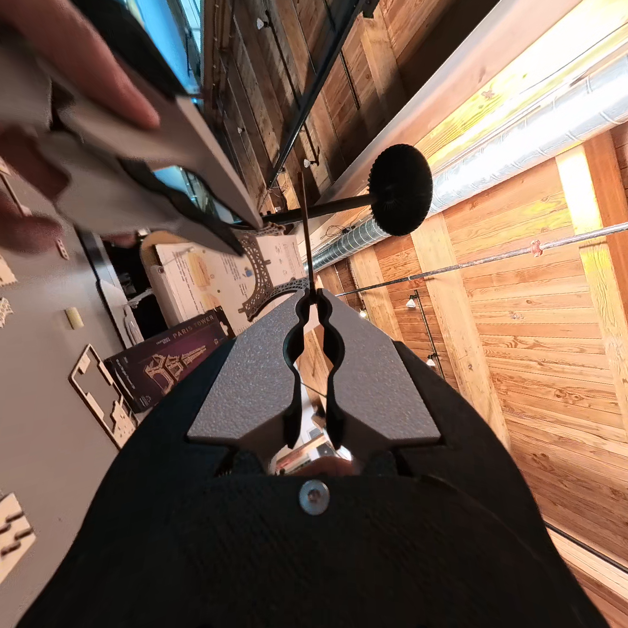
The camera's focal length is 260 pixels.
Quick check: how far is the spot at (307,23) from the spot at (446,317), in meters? 4.15 m.
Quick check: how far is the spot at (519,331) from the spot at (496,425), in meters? 1.17 m.
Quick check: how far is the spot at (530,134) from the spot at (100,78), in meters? 1.93 m.
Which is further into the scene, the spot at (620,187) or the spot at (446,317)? The spot at (446,317).
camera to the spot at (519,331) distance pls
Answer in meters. 2.50 m.
